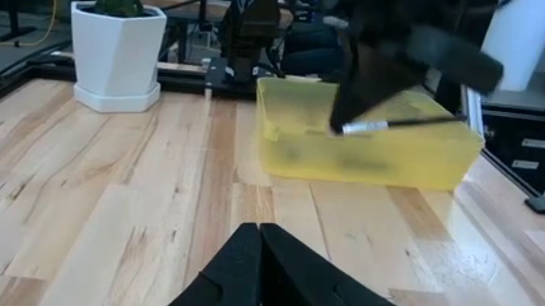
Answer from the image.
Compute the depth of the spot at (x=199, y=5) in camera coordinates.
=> Maybe 188.7cm.
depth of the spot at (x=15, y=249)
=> Close to 31.2cm.
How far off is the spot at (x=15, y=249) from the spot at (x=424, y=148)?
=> roughly 42.9cm
